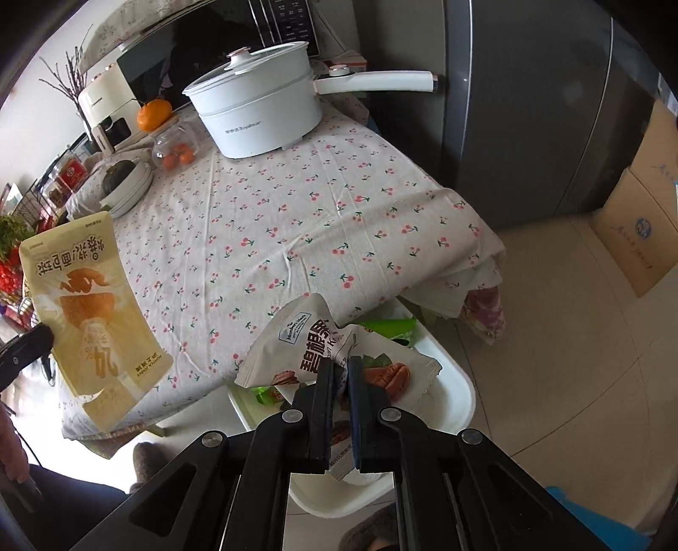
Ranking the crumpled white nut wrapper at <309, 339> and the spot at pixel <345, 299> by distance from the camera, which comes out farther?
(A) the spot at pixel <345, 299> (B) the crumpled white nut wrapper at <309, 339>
A
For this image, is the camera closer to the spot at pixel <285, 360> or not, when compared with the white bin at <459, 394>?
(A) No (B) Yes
B
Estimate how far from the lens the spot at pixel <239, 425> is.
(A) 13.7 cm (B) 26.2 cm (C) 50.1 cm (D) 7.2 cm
C
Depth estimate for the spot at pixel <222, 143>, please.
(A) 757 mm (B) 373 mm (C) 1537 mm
B
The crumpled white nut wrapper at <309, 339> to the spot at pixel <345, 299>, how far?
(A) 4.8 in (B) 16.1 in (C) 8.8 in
A
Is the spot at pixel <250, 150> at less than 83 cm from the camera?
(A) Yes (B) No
A
